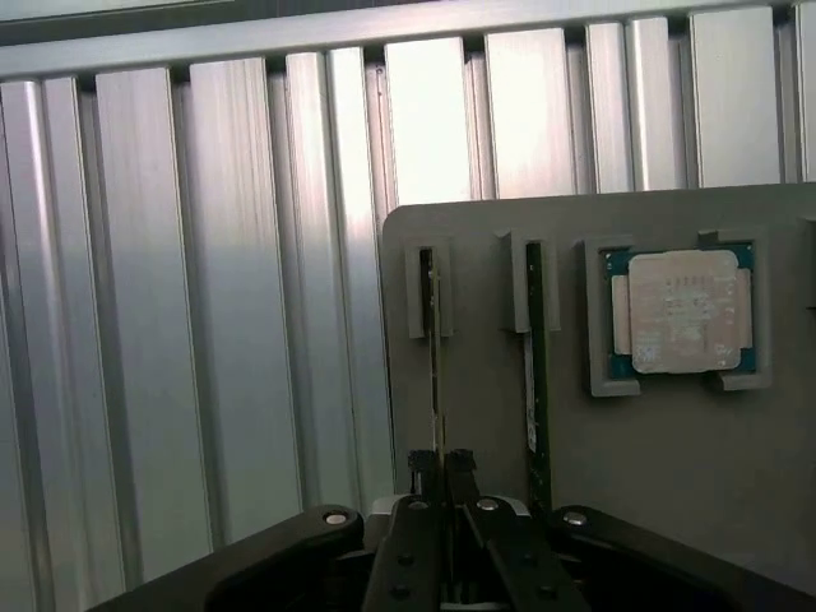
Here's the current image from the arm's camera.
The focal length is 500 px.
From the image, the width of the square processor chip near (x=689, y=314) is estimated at 0.04 m.
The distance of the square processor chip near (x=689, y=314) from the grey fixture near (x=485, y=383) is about 0.08 m.
